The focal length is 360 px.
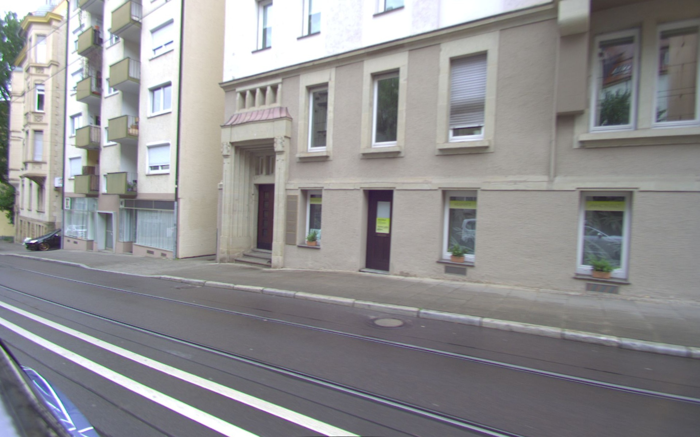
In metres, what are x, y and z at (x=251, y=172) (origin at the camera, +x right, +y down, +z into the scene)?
(-3.46, -1.62, 13.49)

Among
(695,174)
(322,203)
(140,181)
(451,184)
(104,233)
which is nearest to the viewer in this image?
(695,174)

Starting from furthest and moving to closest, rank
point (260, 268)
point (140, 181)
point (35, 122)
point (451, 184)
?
point (35, 122)
point (140, 181)
point (260, 268)
point (451, 184)

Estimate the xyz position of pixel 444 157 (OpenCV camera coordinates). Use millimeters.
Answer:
(2447, -1424, 8909)

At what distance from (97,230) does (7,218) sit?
36350 mm

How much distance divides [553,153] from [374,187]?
4.24 m

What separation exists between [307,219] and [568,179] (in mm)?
7148

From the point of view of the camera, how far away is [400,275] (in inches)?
371

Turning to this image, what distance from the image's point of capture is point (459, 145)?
8.54 m

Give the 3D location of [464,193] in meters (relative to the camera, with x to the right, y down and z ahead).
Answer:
(2.94, -0.58, 8.91)

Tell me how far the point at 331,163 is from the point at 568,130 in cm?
599

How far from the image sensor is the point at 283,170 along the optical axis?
11.6 metres

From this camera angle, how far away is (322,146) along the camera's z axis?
13.0 m

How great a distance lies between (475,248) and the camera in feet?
29.3

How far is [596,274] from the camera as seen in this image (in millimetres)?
7283

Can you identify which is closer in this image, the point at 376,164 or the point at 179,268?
the point at 376,164

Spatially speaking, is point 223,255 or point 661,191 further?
point 223,255

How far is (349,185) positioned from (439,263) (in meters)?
3.27

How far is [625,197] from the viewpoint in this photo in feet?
24.2

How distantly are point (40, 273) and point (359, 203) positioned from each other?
1081cm

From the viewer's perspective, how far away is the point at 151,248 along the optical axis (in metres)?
16.8

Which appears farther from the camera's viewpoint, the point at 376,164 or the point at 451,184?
the point at 376,164

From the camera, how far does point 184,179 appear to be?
50.8 ft
